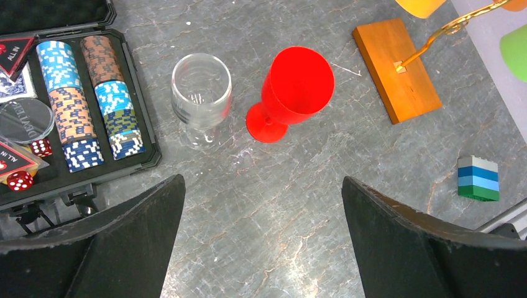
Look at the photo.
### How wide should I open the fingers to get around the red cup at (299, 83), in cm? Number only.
7.2

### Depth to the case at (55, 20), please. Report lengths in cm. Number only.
36.1

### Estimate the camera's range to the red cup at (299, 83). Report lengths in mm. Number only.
366

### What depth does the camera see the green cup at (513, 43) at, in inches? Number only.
15.4

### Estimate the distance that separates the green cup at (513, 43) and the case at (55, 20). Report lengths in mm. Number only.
649

